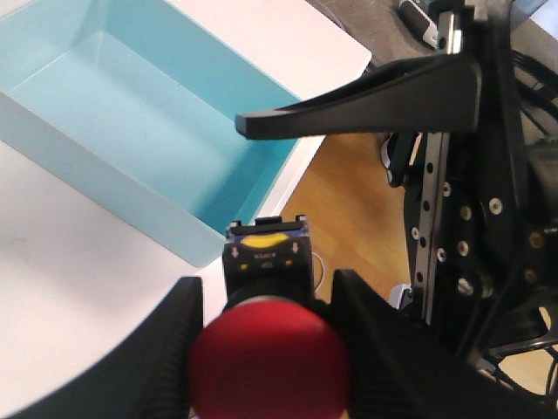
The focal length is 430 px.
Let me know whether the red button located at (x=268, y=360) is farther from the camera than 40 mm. yep
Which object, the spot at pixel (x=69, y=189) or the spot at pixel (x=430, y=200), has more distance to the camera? the spot at pixel (x=69, y=189)
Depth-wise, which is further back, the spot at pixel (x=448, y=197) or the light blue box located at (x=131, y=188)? the light blue box located at (x=131, y=188)
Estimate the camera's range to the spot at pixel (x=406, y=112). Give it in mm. 140 mm
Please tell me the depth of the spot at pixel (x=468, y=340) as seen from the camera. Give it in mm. 162 mm
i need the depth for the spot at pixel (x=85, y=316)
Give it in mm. 424 mm
